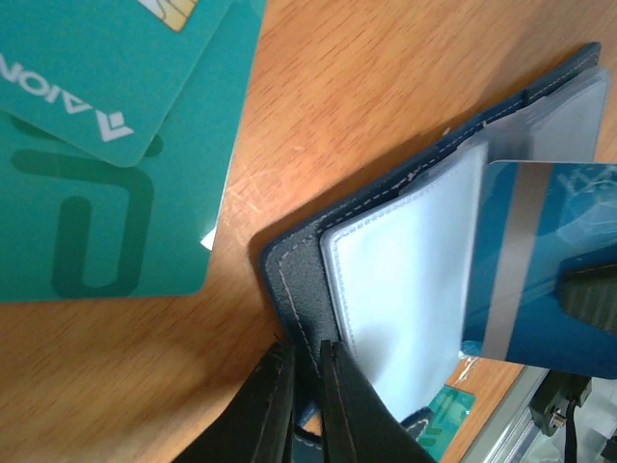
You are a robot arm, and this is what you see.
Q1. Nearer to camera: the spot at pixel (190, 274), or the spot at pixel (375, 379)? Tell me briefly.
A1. Going with the spot at pixel (190, 274).

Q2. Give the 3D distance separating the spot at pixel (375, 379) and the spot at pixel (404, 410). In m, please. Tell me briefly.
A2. Close to 0.030m.

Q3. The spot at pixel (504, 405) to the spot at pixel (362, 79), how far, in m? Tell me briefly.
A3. 0.240m

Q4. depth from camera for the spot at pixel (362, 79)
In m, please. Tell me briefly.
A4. It's roughly 0.085m from the lens.

